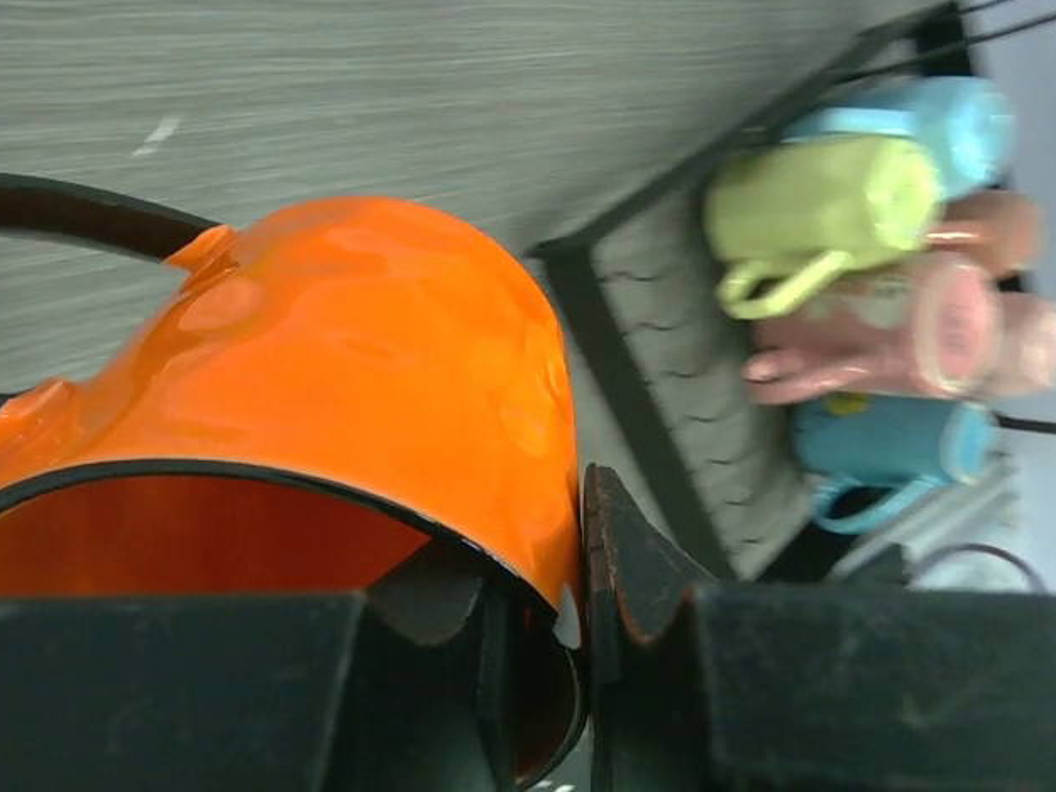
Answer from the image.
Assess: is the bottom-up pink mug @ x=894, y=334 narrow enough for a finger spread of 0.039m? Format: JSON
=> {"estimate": false}
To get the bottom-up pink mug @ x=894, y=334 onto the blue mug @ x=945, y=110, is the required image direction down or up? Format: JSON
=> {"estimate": "up"}
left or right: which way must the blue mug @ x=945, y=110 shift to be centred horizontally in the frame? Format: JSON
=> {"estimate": "left"}
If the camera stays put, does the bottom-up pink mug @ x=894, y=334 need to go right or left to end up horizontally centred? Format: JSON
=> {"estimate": "left"}
